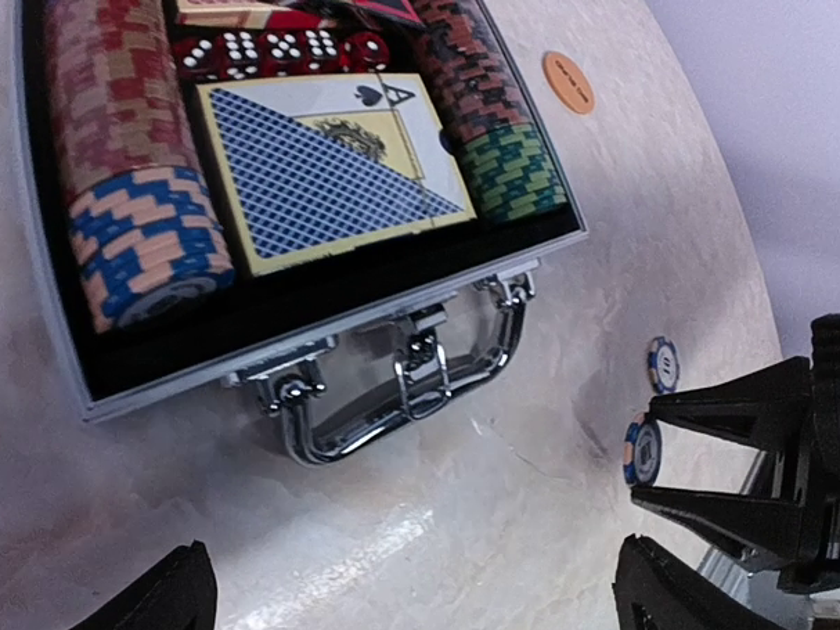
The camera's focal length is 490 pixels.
Query: How far off is the orange disc from the hand's fingertips?
Result: About 0.308 metres from the orange disc.
Query: In the wrist camera image, what side-to-side and up-down translation aligns the tool tip with the blue-backed card deck at x=336, y=165?
Result: You'd go 0.023 metres left and 0.069 metres up.
Query: If the hand keeps moving straight where it points, how far until the fingertips are level with the blue-backed card deck at x=336, y=165?
Result: Around 0.095 metres forward.
